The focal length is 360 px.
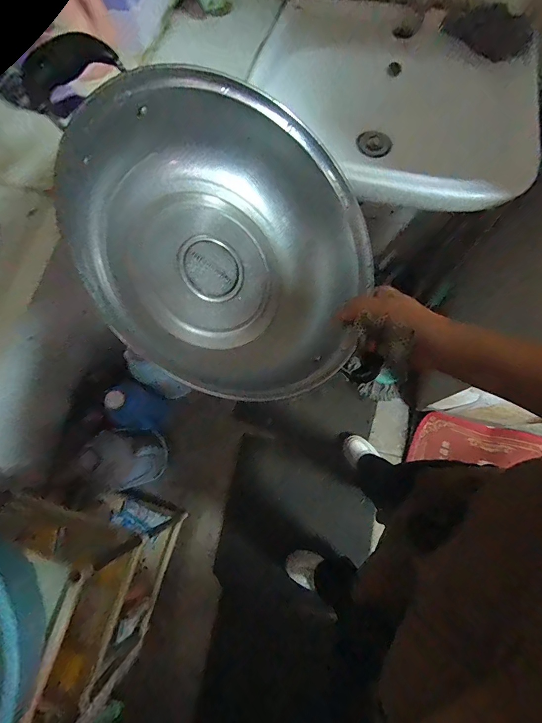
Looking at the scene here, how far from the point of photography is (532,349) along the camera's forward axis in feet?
1.000

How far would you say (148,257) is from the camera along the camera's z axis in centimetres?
32.4

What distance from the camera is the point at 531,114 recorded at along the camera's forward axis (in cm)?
63.3

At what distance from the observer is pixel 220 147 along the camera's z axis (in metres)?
0.347

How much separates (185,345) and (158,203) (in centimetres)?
13.5

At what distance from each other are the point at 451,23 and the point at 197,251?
2.175 ft

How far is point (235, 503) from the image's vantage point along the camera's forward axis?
1254 mm

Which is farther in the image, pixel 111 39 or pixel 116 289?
pixel 111 39

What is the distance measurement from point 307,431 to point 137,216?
1.042 meters

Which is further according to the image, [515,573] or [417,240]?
[417,240]

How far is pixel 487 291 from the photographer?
0.995 meters

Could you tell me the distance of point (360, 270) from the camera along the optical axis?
0.363m

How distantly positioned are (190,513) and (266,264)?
105.1 centimetres

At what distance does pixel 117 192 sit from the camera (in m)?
0.307

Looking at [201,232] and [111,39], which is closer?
[201,232]

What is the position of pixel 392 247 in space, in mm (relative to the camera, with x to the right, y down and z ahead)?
(429, -401, 1267)

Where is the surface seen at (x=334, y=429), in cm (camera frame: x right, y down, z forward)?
(22.1, 23.5, 125.2)

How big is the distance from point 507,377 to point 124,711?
134.3 cm

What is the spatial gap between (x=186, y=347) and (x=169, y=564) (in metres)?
1.083

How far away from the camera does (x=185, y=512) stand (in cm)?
119.9

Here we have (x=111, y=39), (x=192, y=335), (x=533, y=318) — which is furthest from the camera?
(x=533, y=318)

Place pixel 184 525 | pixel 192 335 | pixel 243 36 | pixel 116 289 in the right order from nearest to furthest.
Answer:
pixel 116 289 < pixel 192 335 < pixel 243 36 < pixel 184 525

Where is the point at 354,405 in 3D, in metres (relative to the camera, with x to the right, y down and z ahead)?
(0.297, 0.157, 1.278)
